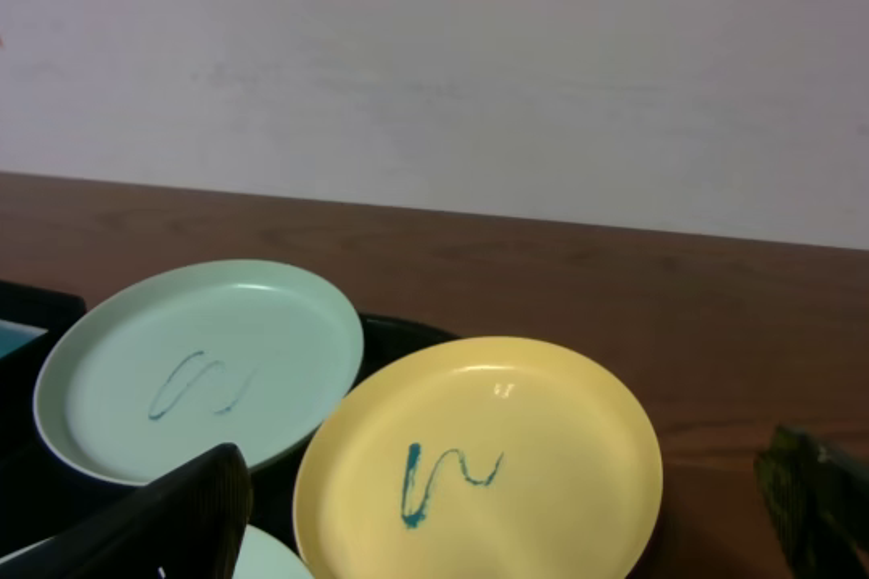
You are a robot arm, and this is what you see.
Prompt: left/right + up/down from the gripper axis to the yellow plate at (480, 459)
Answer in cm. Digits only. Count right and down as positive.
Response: (-0.7, 13.2)

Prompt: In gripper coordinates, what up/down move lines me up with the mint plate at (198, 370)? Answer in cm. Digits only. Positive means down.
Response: 11.7

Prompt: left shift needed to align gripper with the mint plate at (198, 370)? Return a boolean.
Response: True

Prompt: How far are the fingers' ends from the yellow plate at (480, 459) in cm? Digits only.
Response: 19.9

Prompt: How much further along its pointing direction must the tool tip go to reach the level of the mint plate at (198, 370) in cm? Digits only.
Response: 21.0

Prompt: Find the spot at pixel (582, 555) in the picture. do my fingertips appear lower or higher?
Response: Higher

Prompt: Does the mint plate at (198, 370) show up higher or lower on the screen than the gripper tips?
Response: Higher

